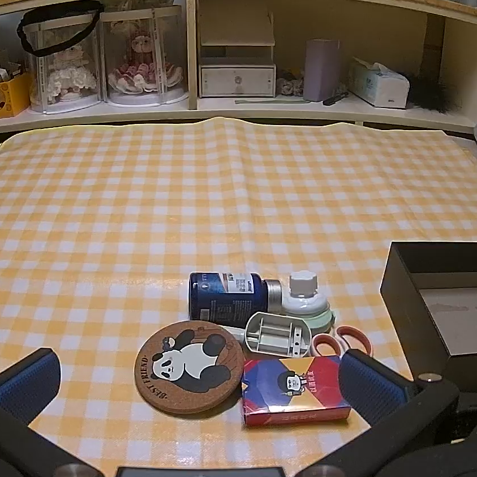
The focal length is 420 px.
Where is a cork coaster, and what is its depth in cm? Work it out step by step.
Pixel: (189, 365)
Opposite edges: (134, 367), (242, 367)
Size in pixels = 242 - 134 = 108 px
True size ≈ 9.4 cm
Distance from the camera = focal length · true size / size in pixels = 420 · 9.4 / 108 = 36.6 cm
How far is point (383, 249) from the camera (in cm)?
51.4
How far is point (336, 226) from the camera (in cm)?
55.5
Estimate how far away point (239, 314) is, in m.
0.401
